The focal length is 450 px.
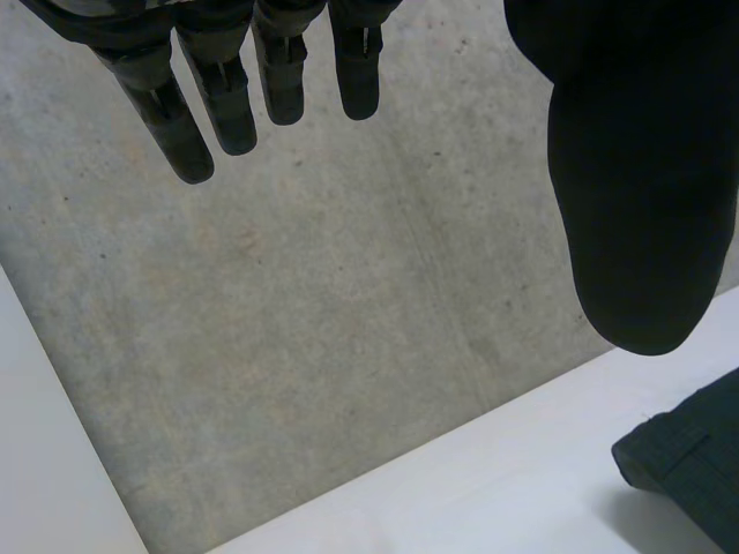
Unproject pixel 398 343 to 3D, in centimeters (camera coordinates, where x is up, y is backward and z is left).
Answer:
(-10.0, -72.2, -4.5)

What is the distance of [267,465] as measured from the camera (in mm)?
696

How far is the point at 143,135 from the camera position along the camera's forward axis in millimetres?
638

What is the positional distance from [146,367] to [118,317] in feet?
0.269

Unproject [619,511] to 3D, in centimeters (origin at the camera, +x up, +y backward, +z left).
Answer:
(-22.3, -43.4, -24.0)

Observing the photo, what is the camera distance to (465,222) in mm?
731

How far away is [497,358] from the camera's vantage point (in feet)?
2.472

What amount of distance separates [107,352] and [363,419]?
0.391 m

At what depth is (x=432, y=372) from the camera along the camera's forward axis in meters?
0.735

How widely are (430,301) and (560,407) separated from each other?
249mm

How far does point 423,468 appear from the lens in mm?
666

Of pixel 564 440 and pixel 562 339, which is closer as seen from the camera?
pixel 564 440

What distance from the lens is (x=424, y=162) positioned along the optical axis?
0.714 metres

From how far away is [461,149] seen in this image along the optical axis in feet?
2.373

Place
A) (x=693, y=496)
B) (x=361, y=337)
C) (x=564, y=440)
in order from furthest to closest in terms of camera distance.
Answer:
1. (x=361, y=337)
2. (x=564, y=440)
3. (x=693, y=496)

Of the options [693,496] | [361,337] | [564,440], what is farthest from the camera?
[361,337]

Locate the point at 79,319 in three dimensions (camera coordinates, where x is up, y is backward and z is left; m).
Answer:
(-0.054, -0.638, 0.414)

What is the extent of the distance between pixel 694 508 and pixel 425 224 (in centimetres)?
49.2

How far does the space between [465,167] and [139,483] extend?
2.275ft

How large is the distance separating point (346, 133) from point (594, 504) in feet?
1.882

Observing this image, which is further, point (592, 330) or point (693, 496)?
point (592, 330)

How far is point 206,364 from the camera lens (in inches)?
26.45

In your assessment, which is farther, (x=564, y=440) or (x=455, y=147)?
(x=455, y=147)
